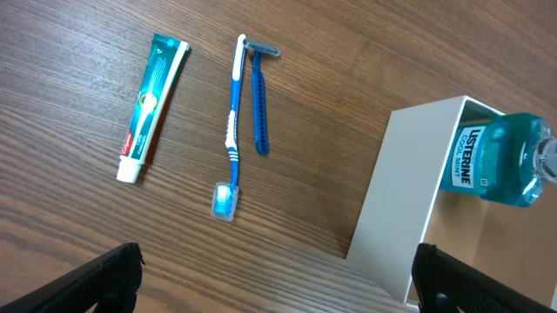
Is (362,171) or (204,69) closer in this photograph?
(204,69)

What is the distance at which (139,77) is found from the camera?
273 millimetres

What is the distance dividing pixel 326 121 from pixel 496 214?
0.257 m

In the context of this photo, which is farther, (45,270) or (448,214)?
(448,214)

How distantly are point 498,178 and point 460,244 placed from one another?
0.587ft

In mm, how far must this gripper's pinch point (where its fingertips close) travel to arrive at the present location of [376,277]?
209

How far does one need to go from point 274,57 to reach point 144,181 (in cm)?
18.4

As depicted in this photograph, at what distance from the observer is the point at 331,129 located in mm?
320

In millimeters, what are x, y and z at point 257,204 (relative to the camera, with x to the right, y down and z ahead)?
(-23, 50, 301)

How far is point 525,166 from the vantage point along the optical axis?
0.212 m

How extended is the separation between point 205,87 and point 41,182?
0.568ft

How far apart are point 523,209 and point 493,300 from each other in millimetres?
367

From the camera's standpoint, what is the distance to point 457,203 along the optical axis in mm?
360

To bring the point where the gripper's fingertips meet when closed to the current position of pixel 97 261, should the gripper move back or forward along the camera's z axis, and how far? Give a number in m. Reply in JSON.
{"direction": "back", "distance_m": 0.018}

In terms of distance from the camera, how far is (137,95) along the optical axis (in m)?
0.272

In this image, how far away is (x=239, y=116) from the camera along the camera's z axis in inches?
11.64

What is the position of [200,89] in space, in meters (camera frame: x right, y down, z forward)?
(-0.079, -0.069, 0.286)

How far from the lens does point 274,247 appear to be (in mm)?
306

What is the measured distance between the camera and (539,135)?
0.704 feet

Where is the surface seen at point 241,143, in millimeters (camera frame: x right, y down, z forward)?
(-39, -15, 297)

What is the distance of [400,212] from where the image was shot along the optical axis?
0.262 metres

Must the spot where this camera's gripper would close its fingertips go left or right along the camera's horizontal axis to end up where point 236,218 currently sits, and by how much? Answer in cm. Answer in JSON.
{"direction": "left", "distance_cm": 4.4}

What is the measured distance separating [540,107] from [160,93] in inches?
19.64

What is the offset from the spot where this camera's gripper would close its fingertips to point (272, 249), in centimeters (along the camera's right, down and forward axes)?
(-0.6, 6.7, 21.1)

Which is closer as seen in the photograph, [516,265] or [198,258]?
[198,258]
